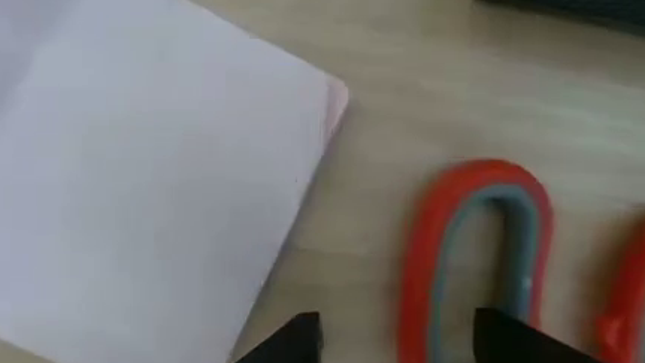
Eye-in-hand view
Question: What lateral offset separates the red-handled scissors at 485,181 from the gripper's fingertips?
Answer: 1.9 cm to the right

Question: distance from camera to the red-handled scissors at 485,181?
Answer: 10.1 cm

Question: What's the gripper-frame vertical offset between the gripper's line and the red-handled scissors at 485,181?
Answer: 3.3 cm up

